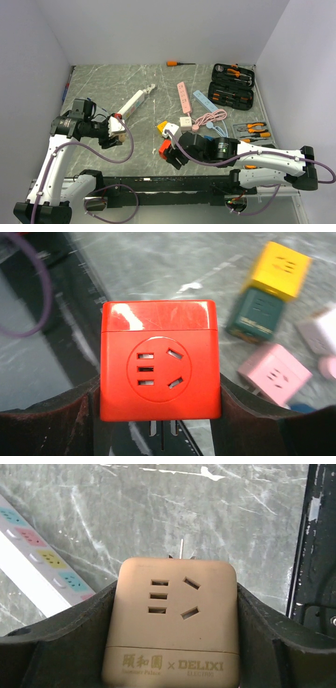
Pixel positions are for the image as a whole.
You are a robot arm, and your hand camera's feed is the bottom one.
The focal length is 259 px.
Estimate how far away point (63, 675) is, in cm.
7.3
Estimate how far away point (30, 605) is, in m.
0.37
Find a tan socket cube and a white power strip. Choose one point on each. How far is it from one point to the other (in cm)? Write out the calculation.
Tan socket cube: at (171, 632), depth ~ 11.0 cm
White power strip: at (26, 539), depth ~ 32.4 cm
Gap in the image plane ~ 20.6 cm
Depth gap = 32.4 - 11.0 = 21.4 cm
Straight-line distance = sqrt(gap in the image plane**2 + depth gap**2) = sqrt(20.6**2 + 21.4**2) = 29.7 cm
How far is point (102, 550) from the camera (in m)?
0.36
